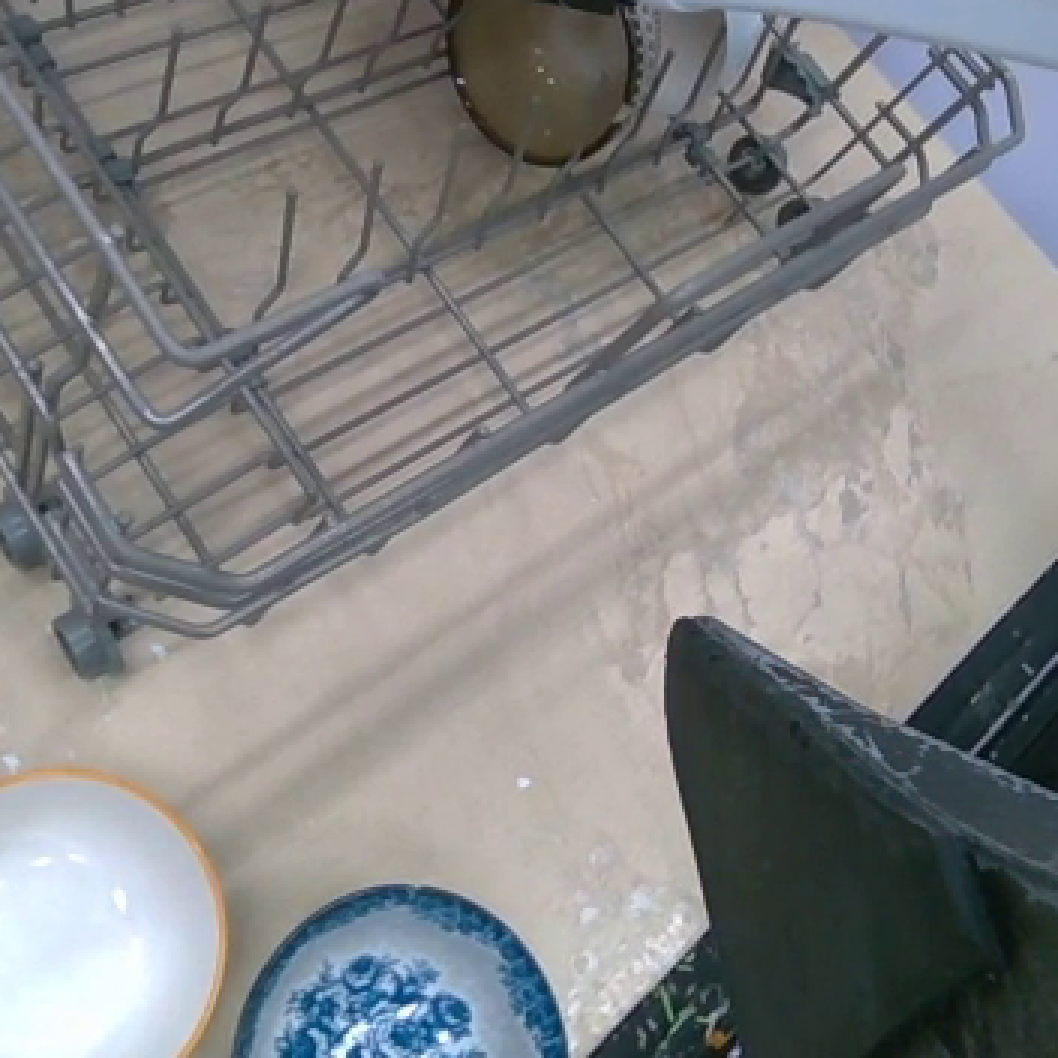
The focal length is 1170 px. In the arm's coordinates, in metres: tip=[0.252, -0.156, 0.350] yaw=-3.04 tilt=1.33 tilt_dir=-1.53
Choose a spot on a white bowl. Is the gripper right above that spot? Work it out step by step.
White bowl: at (61, 972)
Spot straight below the gripper: (107, 920)
Offset right in the image ≈ -0.014 m
Offset up in the image ≈ -0.018 m
Image right, in the arm's axes = (cos(yaw), sin(yaw)) = (cos(-3.04), sin(-3.04)) = (-0.995, -0.101)
Image up, in the arm's axes = (-sin(yaw), cos(yaw)) = (0.101, -0.995)
Move = offset right × image right + offset up × image up = -0.014 × (-0.995, -0.101) + (-0.018) × (0.101, -0.995) = (0.012, 0.019) m
New position = tip + move = (0.252, -0.156) + (0.012, 0.019) = (0.264, -0.137) m
Distance to move = √(0.012² + 0.019²) = 0.022 m
Lined up (within 0.02 m)? 0.022 ≥ 0.02, so no
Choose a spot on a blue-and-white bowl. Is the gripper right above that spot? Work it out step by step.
Blue-and-white bowl: at (404, 1038)
Spot straight below the gripper: (107, 920)
Offset right in the image ≈ 0.113 m
Offset up in the image ≈ -0.037 m
Image right, in the arm's axes = (cos(yaw), sin(yaw)) = (cos(-3.04), sin(-3.04)) = (-0.995, -0.101)
Image up, in the arm's axes = (-sin(yaw), cos(yaw)) = (0.101, -0.995)
Move = offset right × image right + offset up × image up = 0.113 × (-0.995, -0.101) + (-0.037) × (0.101, -0.995) = (-0.116, 0.025) m
New position = tip + move = (0.252, -0.156) + (-0.116, 0.025) = (0.136, -0.131) m
Distance to move = √((-0.116)² + 0.025²) = 0.119 m
Lined up (within 0.02 m)? 0.119 ≥ 0.02, so no
